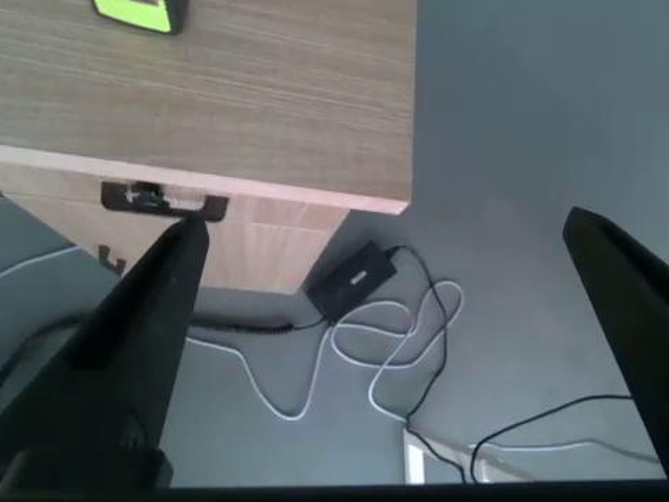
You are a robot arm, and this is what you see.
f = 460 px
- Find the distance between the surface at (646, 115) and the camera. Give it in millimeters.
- Approx. 1466 mm.
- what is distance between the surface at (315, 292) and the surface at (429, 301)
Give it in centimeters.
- Approx. 30.2 cm.
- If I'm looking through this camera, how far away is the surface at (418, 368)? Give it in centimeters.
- Approx. 107.8 cm.
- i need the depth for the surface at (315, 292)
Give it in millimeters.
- Approx. 1017 mm.
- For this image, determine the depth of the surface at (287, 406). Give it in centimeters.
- Approx. 99.5 cm.
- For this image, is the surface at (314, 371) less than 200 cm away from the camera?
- Yes.
